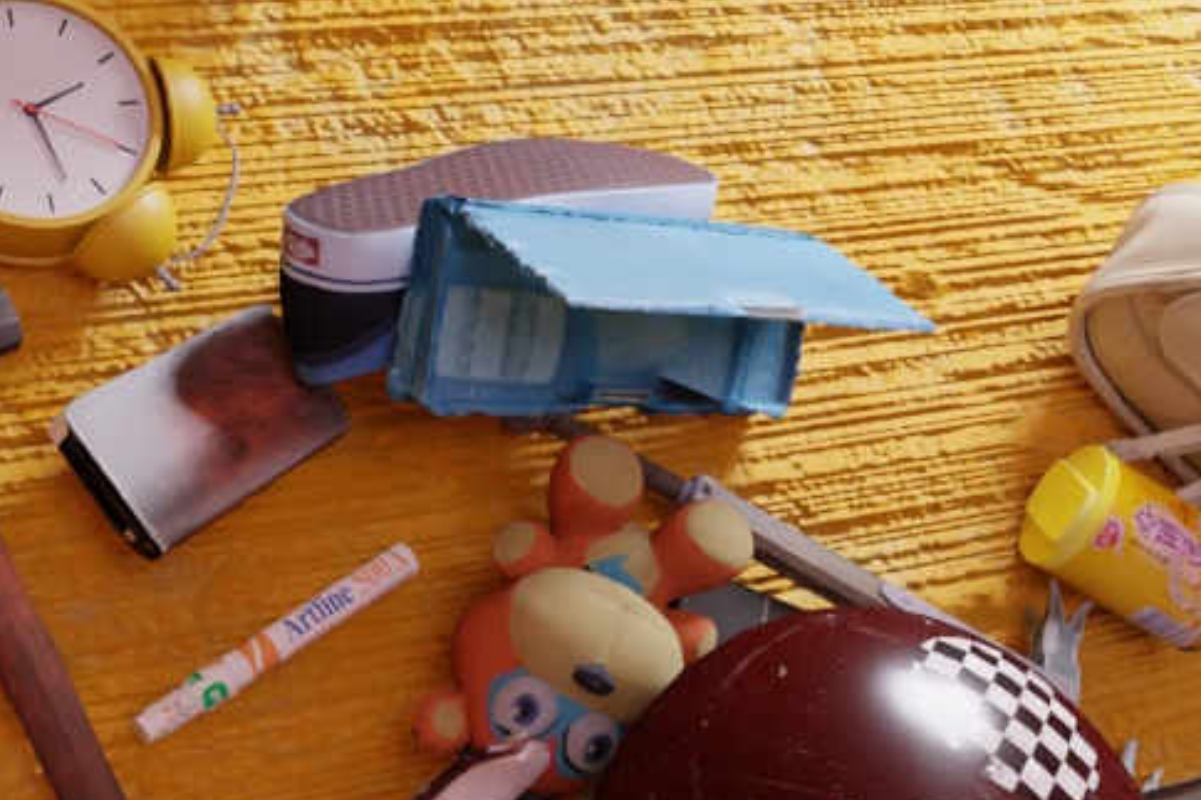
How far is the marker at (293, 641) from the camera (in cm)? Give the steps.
Edges: (136, 735), (414, 555)
Physical size parallel to the image plane ≈ 14.2 cm
Size in pixels = √((414 - 136)² + (735 - 555)²) = 331 px
Focal length ≈ 2270 px
Distance from the camera = focal length · physical size / size in pixels = 2270 · 14.2 / 331 = 97.4 cm
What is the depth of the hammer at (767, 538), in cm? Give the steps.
Edges: (513, 422), (1081, 654)
Physical size parallel to the image plane ≈ 28.7 cm
Size in pixels = √((1081 - 513)² + (654 - 422)²) = 614 px
Distance from the camera = focal length · physical size / size in pixels = 2270 · 28.7 / 614 = 106.1 cm
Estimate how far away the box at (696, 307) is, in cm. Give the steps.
Edges: (406, 286), (935, 328)
Physical size parallel to the image plane ≈ 23.1 cm
Size in pixels = √((935 - 406)² + (328 - 286)²) = 531 px
Distance from the camera = focal length · physical size / size in pixels = 2270 · 23.1 / 531 = 98.8 cm
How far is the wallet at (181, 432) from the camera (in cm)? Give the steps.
Edges: (73, 471), (284, 330)
Physical size parallel to the image plane ≈ 10.8 cm
Size in pixels = √((284 - 73)² + (471 - 330)²) = 254 px
Distance from the camera = focal length · physical size / size in pixels = 2270 · 10.8 / 254 = 96.5 cm
